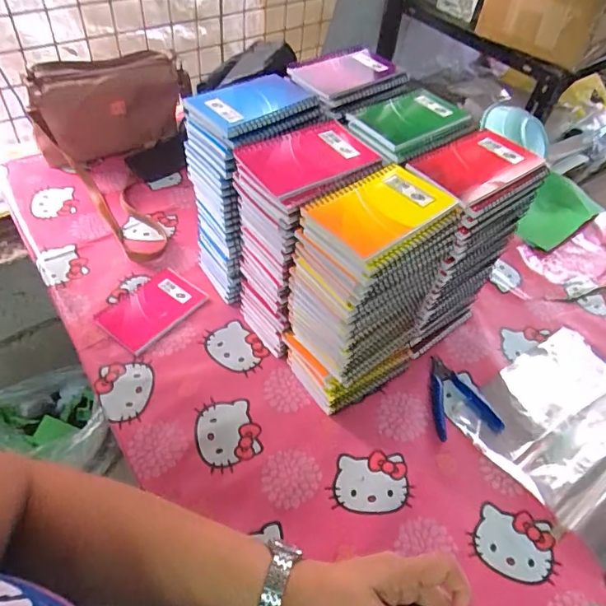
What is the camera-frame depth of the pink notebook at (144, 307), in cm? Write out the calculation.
Edge pixels: (114, 340), (189, 281)
Actual size parallel to the image plane ≈ 13.1 cm
Size in pixels = sqrt((189 - 114)^2 + (340 - 281)^2) = 95 px
Focal length ≈ 490 px
Distance from the camera = focal length * actual size / size in pixels = 490 * 13.1 / 95 = 67.6 cm
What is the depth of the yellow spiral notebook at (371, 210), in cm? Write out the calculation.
Edge pixels: (301, 224), (461, 207)
Actual size parallel to the image plane ≈ 14.9 cm
Size in pixels = sqrt((461 - 301)^2 + (224 - 207)^2) = 161 px
Distance from the camera = focal length * actual size / size in pixels = 490 * 14.9 / 161 = 45.3 cm
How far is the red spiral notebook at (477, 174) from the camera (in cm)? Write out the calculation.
Edge pixels: (407, 164), (546, 168)
Actual size parallel to the image plane ≈ 14.8 cm
Size in pixels = sqrt((546 - 407)^2 + (168 - 164)^2) = 139 px
Distance from the camera = focal length * actual size / size in pixels = 490 * 14.8 / 139 = 52.2 cm
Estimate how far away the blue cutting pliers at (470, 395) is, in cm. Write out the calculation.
Edge pixels: (441, 360), (441, 441)
Actual size parallel to the image plane ≈ 10.4 cm
Size in pixels = 441 - 360 = 81 px
Distance from the camera = focal length * actual size / size in pixels = 490 * 10.4 / 81 = 62.9 cm
